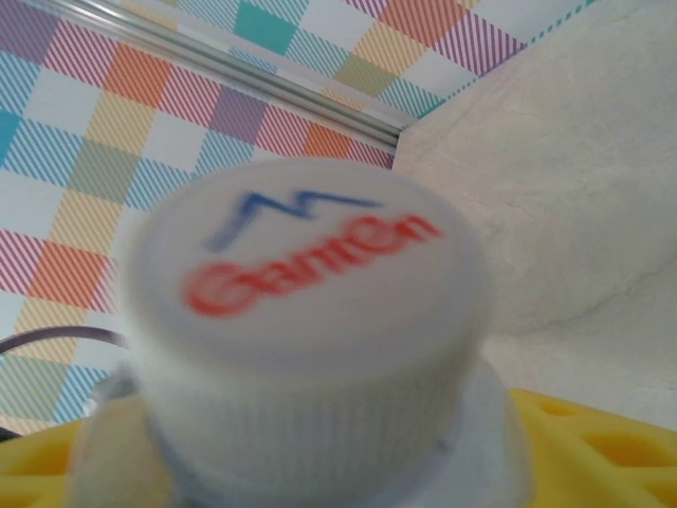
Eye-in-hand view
The depth of the spot at pixel (591, 145) exceeds that of the spot at pixel (575, 400) by 0.054 meters.
The depth of the spot at pixel (130, 214) exceeds that of the spot at pixel (512, 431) by 0.594 meters.
The depth of the spot at pixel (344, 108) exceeds that of the spot at pixel (288, 307) by 0.729 meters.
From the lens, the spot at pixel (48, 288) is about 0.623 meters away.
The real-world distance between the spot at pixel (575, 400) and the spot at pixel (344, 108) is approximately 0.640 meters.
